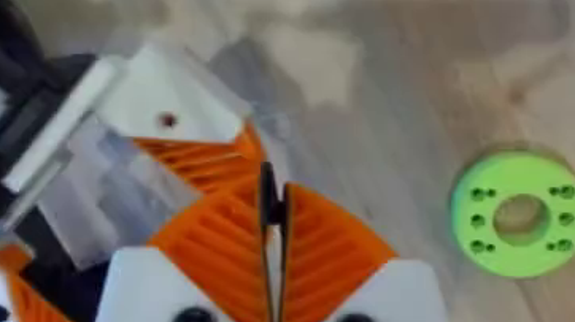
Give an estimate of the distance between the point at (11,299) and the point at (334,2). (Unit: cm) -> ~27cm.
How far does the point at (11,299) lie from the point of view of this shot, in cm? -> ~27cm.
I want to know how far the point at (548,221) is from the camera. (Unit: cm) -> ~40cm.
